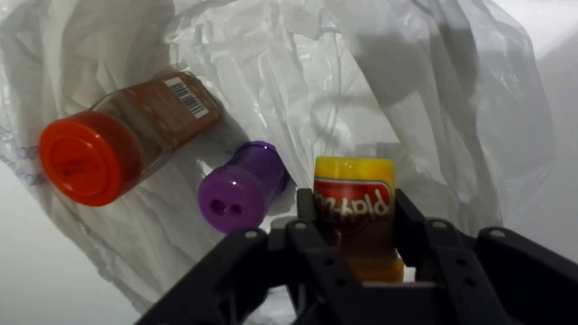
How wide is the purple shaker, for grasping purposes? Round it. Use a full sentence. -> To grasp the purple shaker, the gripper must open about 4 cm.
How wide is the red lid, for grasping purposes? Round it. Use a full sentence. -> To grasp the red lid, the gripper must open about 4 cm.
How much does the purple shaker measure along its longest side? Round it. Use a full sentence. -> The longest side of the purple shaker is approximately 6 cm.
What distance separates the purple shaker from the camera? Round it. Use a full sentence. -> In this image, the depth of the purple shaker is roughly 19 cm.
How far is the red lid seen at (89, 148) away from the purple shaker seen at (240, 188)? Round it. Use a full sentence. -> distance from the red lid seen at (89, 148) to the purple shaker seen at (240, 188) is roughly 8 cm
